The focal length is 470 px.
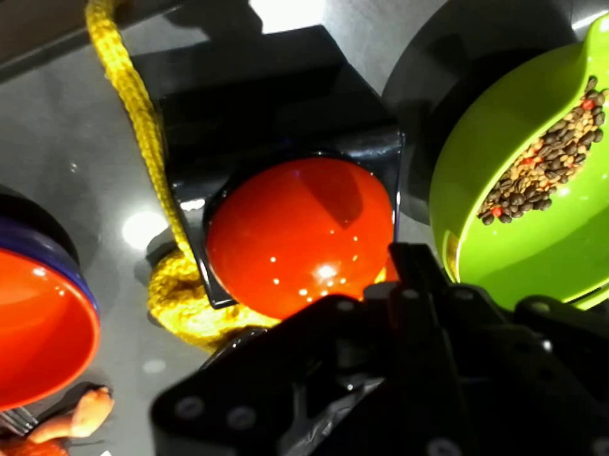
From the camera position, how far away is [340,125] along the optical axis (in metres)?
0.210

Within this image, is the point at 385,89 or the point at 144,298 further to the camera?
the point at 144,298

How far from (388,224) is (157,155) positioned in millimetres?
129

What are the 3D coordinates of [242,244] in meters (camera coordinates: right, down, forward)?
(-0.025, 0.007, 0.194)

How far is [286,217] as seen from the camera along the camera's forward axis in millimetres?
188

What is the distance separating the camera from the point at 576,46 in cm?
22.3

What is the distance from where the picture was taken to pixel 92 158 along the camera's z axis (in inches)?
10.25

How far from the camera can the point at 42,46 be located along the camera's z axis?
0.745 ft

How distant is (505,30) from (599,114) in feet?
0.329

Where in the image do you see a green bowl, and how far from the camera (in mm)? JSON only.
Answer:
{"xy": [607, 209], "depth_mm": 344}

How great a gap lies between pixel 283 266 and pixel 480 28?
0.627ft

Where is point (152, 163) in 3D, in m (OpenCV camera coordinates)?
(-0.082, -0.035, 0.258)

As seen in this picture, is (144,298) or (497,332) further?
(144,298)

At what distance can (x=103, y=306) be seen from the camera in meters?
0.332

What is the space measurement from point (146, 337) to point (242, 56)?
8.99 inches

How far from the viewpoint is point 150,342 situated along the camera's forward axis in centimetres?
36.9

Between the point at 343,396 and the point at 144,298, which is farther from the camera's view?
the point at 144,298

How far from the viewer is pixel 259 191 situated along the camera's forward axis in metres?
0.192
